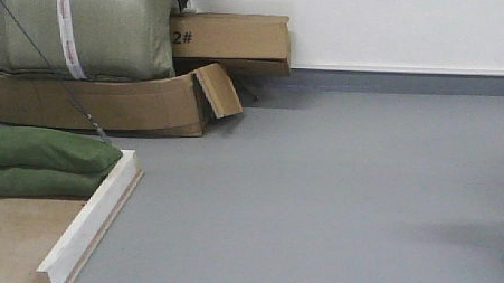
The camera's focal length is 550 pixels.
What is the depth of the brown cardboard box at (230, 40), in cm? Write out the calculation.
Actual span ~ 24.1 cm
Edges: (229, 73), (231, 15)
Span in pixels = sqrt((231 - 229)**2 + (73 - 15)**2) = 58 px
Depth = focal length * actual span / span in pixels = 550 * 24.1 / 58 = 228.5 cm
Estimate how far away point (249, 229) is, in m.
1.713
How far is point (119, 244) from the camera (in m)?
1.640
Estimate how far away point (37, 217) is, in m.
1.719
